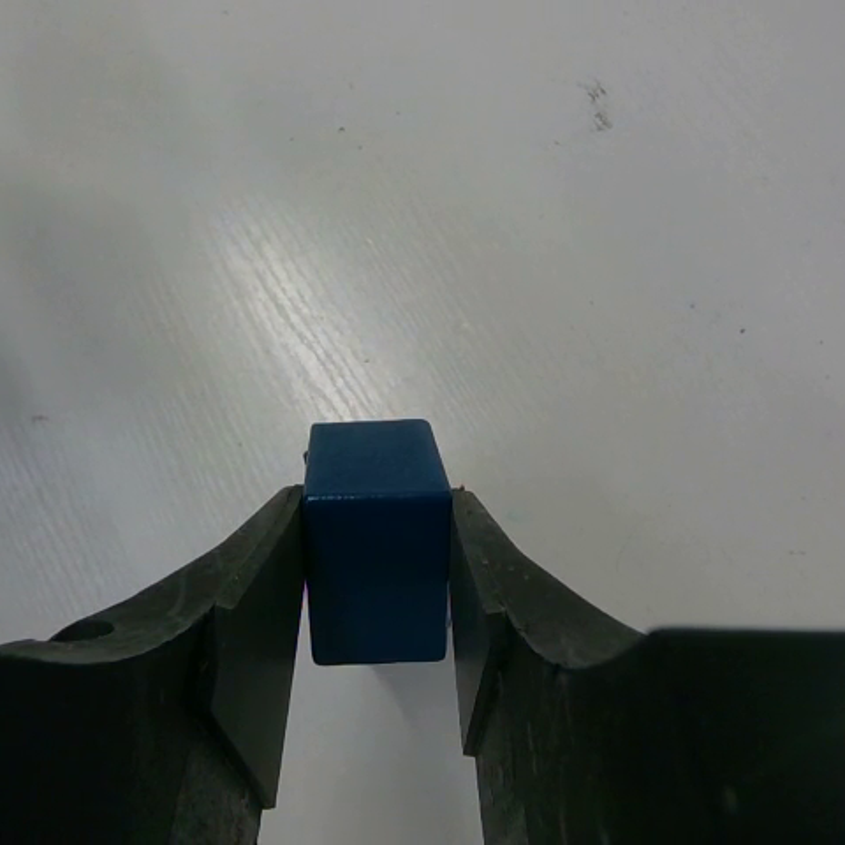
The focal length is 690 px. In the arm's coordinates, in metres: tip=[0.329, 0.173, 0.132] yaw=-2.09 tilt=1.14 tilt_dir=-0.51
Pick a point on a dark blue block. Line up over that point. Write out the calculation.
Dark blue block: at (375, 493)
Spot straight below the gripper: (377, 506)
Offset right in the picture ≈ 0.001 m
Offset up in the picture ≈ 0.000 m
Picture right, in the arm's axes = (cos(yaw), sin(yaw)) = (cos(-2.09), sin(-2.09)) = (-0.496, -0.868)
Picture up, in the arm's axes = (-sin(yaw), cos(yaw)) = (0.868, -0.496)
Move = offset right × picture right + offset up × picture up = 0.001 × (-0.496, -0.868) + 0.000 × (0.868, -0.496) = (0.000, -0.001) m
Goal = tip + move = (0.329, 0.173) + (0.000, -0.001) = (0.329, 0.172) m
Length of the move = √(0.000² + (-0.001)²) = 0.001 m
Lined up before the move (within 0.02 m)? 0.001 < 0.02, so yes
